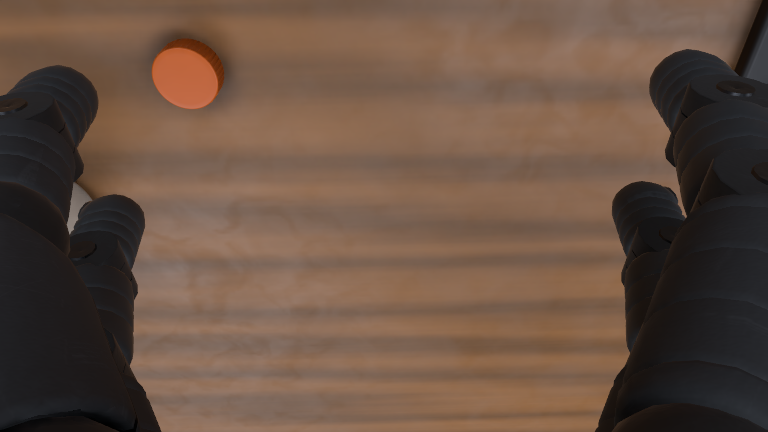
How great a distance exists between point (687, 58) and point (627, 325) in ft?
0.200

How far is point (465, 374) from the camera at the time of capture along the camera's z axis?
0.496m

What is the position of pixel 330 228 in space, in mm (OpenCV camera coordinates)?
(-40, 9, 385)

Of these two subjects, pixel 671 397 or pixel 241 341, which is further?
pixel 241 341

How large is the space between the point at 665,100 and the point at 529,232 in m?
0.285

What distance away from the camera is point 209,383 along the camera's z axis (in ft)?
1.629

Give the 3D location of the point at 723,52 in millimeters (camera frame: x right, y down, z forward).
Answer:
(205, -99, 310)

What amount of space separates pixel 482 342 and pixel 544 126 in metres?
0.218

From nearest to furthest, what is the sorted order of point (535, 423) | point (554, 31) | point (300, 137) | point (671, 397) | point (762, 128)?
point (671, 397) < point (762, 128) < point (554, 31) < point (300, 137) < point (535, 423)

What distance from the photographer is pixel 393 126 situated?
0.335 metres

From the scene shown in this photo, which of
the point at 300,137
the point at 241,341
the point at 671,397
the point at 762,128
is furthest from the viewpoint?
the point at 241,341

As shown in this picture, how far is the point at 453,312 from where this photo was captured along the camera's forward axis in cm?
44.3

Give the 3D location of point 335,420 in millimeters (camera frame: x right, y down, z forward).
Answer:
(-51, 215, 539)

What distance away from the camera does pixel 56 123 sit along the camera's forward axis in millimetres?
102

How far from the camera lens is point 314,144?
0.342 m

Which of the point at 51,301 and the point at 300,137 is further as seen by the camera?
the point at 300,137

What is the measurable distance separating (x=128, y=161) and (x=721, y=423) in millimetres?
368

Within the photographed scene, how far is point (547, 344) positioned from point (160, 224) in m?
0.348

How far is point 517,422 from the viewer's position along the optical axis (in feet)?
1.799

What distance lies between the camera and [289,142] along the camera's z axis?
34.1 cm

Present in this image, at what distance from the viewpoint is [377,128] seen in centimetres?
33.6

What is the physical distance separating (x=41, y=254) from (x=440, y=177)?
307mm

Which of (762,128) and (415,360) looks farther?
(415,360)
